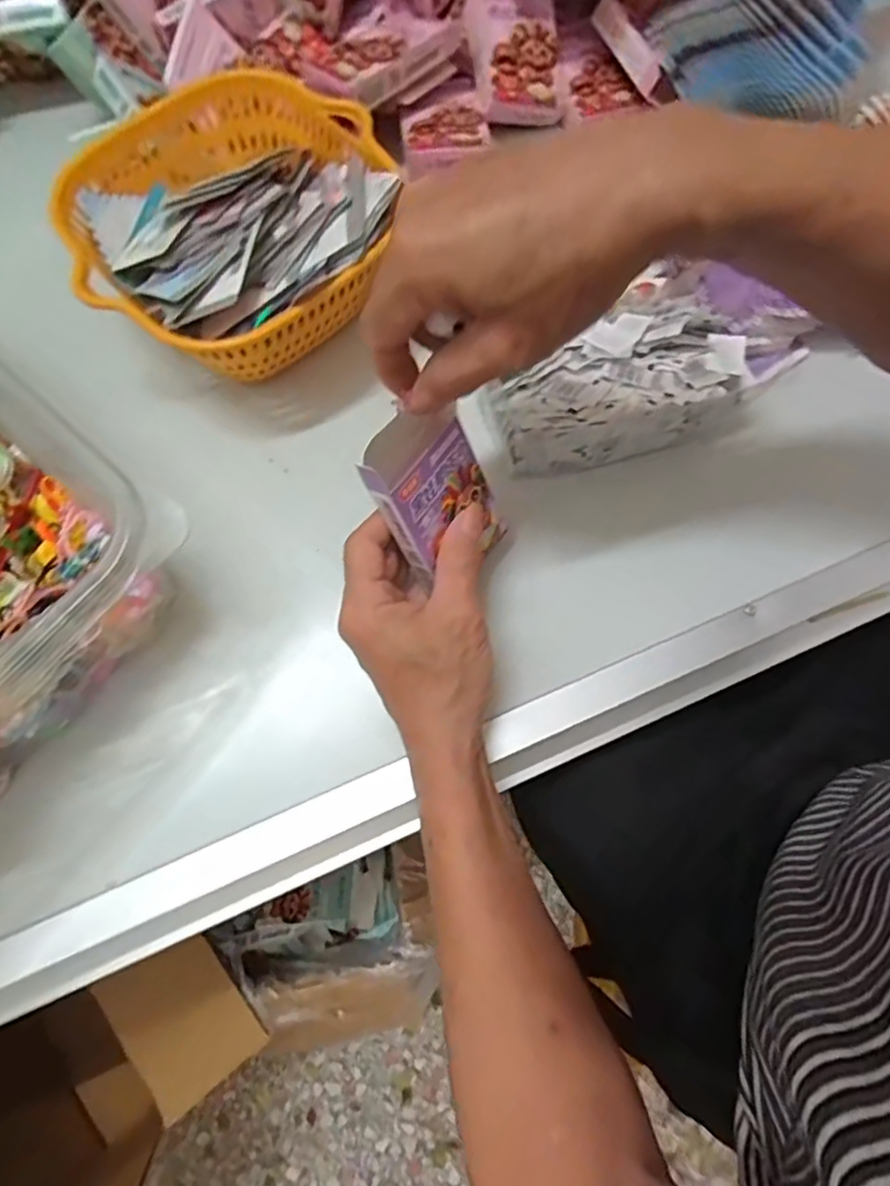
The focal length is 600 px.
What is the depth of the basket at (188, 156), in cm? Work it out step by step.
Edge pixels: (57, 233), (387, 236)
Actual size ≈ 22.7 cm
Apparent size = √((387 - 57)² + (236 - 233)²) = 330 px
Distance from the camera = focal length · actual size / apparent size = 600 · 22.7 / 330 = 41.3 cm
